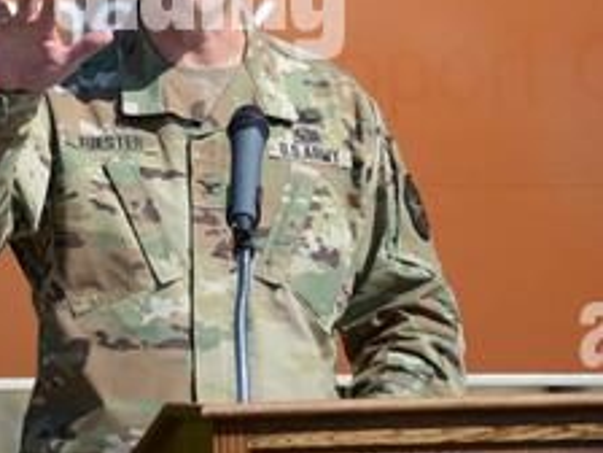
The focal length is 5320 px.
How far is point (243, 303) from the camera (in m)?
7.708
